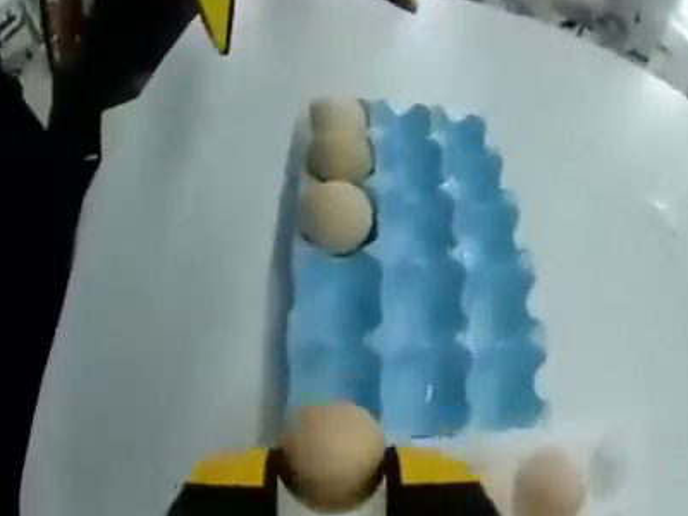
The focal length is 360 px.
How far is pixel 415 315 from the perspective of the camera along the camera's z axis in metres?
0.196

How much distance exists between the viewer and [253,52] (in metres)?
0.359

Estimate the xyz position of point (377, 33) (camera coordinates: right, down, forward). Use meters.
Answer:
(0.044, -0.285, 0.394)

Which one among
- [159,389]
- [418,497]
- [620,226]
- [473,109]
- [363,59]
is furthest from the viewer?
[363,59]

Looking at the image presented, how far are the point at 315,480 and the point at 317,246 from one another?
126 mm

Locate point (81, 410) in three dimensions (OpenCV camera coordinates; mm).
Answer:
(-171, 97, 174)

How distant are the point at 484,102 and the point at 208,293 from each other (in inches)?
12.63

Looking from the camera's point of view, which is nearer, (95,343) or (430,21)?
(95,343)

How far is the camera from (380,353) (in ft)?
0.566

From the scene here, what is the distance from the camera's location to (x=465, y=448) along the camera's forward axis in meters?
0.153

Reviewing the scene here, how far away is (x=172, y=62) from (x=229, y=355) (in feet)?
1.170

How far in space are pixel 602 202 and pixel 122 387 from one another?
42.7 cm

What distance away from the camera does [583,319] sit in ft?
0.739

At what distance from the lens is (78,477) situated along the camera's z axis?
15.2 cm

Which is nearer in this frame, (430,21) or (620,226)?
(620,226)

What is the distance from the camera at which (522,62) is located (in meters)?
0.399

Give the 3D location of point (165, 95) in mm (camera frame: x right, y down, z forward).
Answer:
(-184, -173, 319)

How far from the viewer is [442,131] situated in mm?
271

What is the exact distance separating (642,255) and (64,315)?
0.495 meters

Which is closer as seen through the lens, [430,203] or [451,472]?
[451,472]

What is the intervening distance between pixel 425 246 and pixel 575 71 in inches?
18.43

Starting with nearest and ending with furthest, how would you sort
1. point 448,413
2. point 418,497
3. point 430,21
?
point 418,497 < point 448,413 < point 430,21

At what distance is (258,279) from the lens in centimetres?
22.6
